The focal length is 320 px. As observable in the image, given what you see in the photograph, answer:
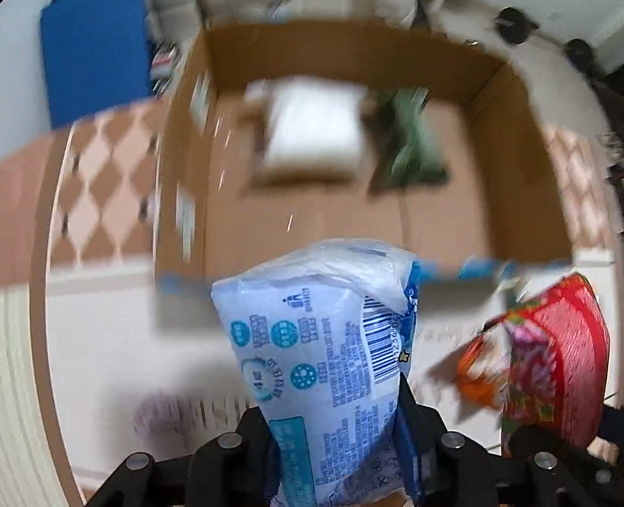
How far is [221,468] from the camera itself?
6.0cm

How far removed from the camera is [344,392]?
0.251ft

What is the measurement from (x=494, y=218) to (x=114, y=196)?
16.70 inches

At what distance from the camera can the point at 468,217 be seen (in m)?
0.31

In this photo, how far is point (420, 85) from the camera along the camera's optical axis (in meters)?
0.34

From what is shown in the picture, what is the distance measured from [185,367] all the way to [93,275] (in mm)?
144

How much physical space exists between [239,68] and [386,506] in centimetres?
51.1

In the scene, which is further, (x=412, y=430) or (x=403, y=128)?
(x=403, y=128)

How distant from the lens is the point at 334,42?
283 millimetres

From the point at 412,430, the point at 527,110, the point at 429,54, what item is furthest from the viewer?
the point at 429,54

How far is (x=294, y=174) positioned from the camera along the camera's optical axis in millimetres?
298

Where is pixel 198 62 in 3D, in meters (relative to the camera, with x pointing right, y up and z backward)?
(-0.115, 0.194, -0.259)

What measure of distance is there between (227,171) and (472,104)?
310mm

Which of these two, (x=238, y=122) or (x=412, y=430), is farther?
(x=238, y=122)

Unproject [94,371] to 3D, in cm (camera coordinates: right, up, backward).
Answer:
(-23.3, -11.2, -25.6)

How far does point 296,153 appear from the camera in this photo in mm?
271

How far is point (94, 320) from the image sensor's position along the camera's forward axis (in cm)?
26.7

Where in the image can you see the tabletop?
(94, 339)
